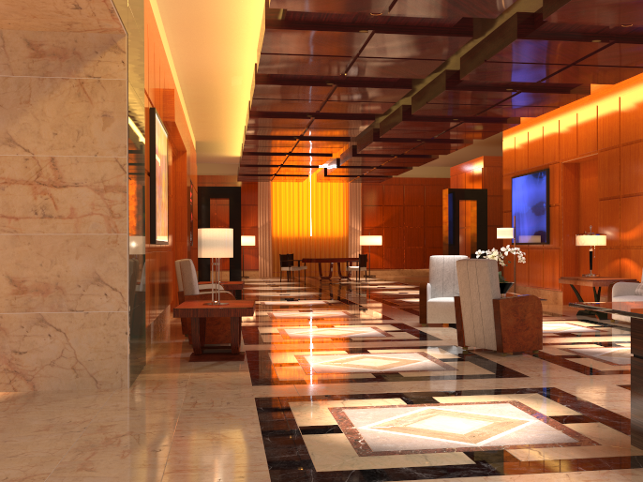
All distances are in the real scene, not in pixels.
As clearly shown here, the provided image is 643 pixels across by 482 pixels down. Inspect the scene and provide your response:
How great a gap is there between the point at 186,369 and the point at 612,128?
339 inches

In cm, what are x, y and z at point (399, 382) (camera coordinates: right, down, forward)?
(63, 113, 664)

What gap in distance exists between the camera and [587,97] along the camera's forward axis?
14074 millimetres

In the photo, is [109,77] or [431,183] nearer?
[109,77]

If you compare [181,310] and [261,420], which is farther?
[181,310]

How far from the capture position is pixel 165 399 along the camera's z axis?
6031 millimetres

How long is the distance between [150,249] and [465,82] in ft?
16.6

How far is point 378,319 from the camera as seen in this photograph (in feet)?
40.9

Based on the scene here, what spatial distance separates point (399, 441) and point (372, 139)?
1319 cm

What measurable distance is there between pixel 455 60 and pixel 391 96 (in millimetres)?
2163

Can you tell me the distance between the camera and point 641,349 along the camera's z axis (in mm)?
4321

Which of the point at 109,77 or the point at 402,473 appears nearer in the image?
the point at 402,473

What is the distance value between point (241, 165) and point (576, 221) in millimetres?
10384

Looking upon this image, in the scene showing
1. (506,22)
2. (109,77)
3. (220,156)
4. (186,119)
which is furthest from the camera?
(220,156)

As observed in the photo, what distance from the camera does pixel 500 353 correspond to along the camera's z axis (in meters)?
8.09

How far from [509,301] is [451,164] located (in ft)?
76.6

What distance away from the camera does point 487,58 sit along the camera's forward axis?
9692mm

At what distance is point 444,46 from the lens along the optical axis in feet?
29.7

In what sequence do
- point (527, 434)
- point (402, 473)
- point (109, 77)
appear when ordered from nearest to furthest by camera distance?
point (402, 473) < point (527, 434) < point (109, 77)

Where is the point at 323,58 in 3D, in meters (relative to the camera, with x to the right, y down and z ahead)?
(0.03, -2.12, 9.70)

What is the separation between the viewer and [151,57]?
9.25 m

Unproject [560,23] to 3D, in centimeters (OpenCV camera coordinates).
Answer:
(245, -223, 845)

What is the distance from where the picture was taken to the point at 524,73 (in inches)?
411
